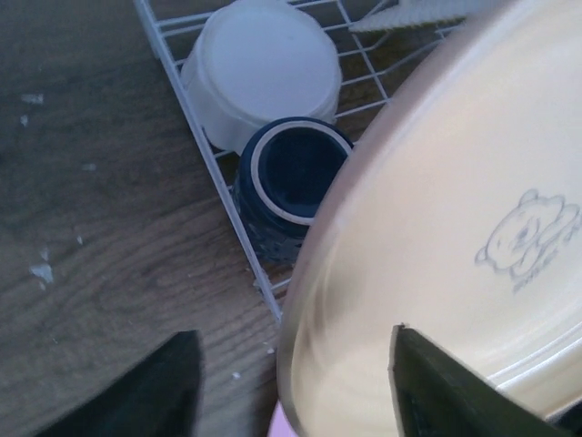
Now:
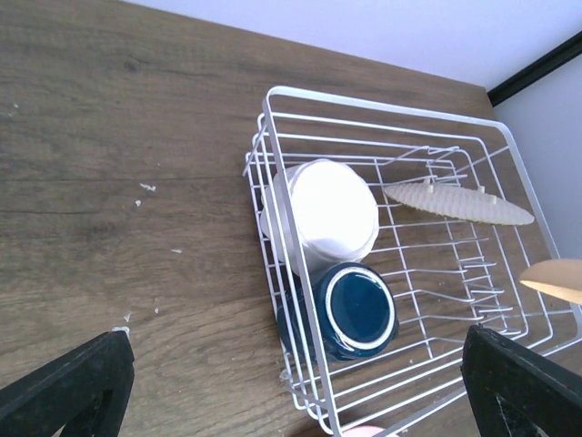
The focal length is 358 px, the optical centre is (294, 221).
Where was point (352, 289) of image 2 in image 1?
[292, 153]
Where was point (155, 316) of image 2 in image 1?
[80, 247]
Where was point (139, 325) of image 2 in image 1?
[62, 261]
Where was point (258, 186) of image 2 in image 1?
[176, 64]
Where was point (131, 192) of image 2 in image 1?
[11, 110]
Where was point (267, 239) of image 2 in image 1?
[201, 126]
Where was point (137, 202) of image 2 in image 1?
[23, 120]
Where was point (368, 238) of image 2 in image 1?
[327, 90]
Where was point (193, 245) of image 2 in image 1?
[109, 156]
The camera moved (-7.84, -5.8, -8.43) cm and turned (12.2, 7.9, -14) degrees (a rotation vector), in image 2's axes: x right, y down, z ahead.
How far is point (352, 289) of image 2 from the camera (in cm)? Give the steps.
In image 1: (292, 153)
Lens distortion: small
Corrected for the turn = (292, 153) rotated by (-12.2, -7.9, 14) degrees = (250, 225)
Shift in x = 250 - 352 = -102 px
Pixels from centre = 250 - 294 = -44 px
Depth = (focal length * move right - pixels from centre * move ahead) / shift = (358 * (-7.84) - (-44) * (-8.43)) / (-102) = (-2806.72 - 370.92) / (-102) = -3177.64 / (-102) = 31.2 cm
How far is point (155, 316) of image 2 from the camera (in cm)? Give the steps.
In image 1: (80, 247)
Lens distortion: small
Corrected for the turn = (80, 247) rotated by (-12.2, -7.9, 14) degrees = (-10, 265)
Shift in x = -10 - 155 = -165 px
Pixels from centre = -10 - 294 = -304 px
Depth = (focal length * move right - pixels from centre * move ahead) / shift = (358 * (-7.84) - (-304) * (-8.43)) / (-165) = (-2806.72 - 2562.72) / (-165) = -5369.44 / (-165) = 32.5 cm
